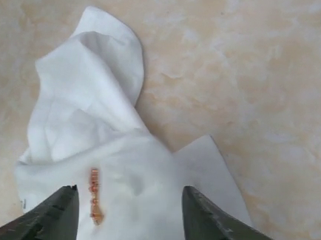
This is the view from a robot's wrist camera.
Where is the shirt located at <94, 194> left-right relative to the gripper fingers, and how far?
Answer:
0.031 m to the left
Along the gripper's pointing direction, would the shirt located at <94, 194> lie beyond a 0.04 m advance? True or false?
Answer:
true
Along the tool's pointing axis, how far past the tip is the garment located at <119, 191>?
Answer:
0.058 m
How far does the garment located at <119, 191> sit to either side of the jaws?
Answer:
0.010 m to the left
